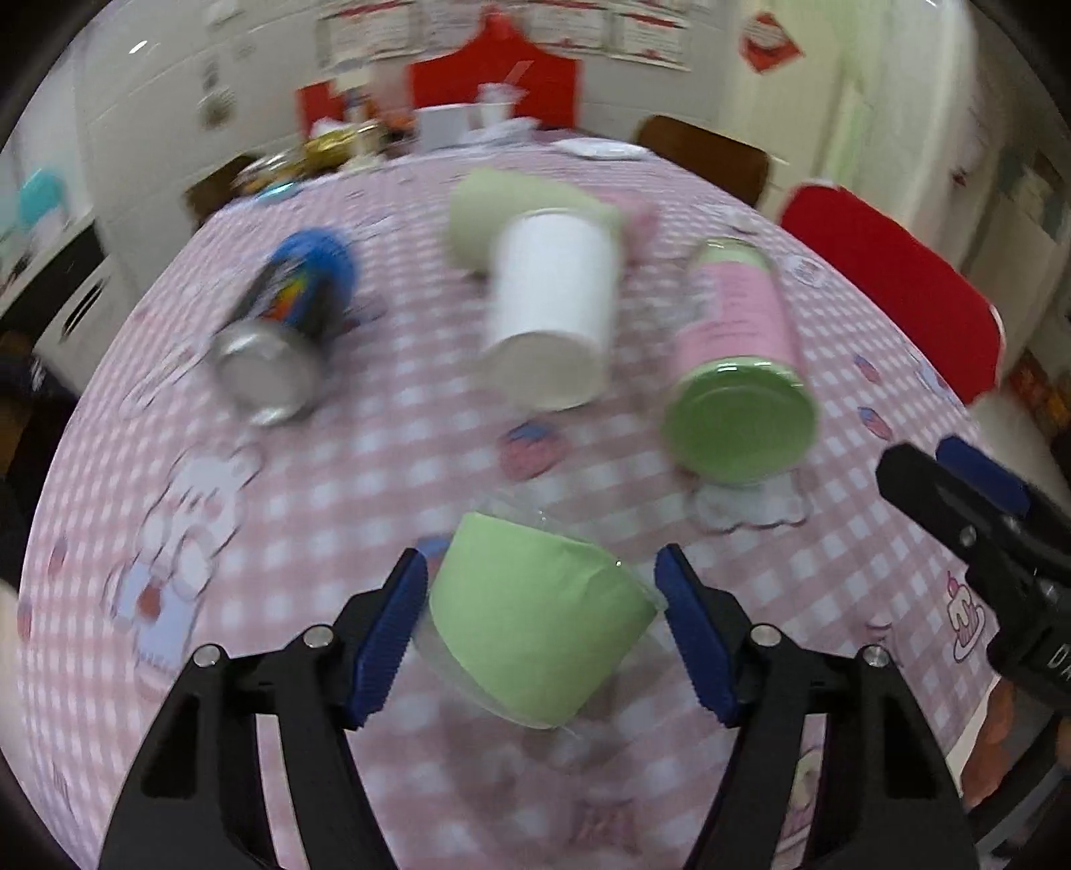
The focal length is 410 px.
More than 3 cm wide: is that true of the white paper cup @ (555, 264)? yep
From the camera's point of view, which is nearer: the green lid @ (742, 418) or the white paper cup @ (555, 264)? The green lid, it seems.
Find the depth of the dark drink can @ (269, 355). 14.8 cm from the camera.
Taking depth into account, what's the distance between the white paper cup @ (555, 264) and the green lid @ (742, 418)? Around 10.6 cm.
